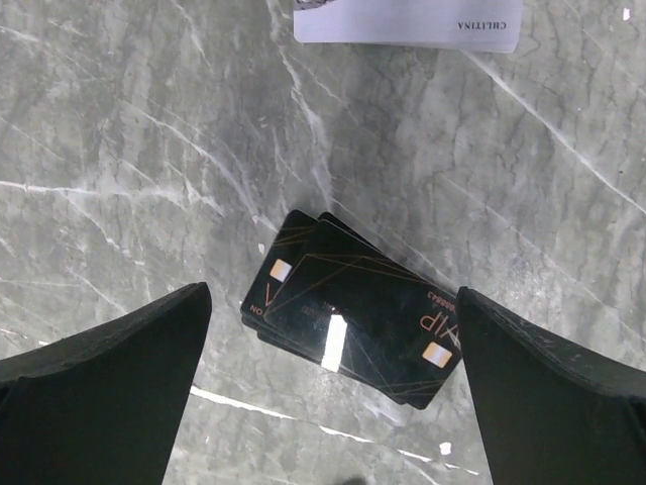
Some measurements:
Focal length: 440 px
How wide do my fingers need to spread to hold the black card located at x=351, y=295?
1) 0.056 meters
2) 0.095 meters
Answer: 1) 0.056 meters
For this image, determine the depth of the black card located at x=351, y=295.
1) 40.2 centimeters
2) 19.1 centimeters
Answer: 2) 19.1 centimeters
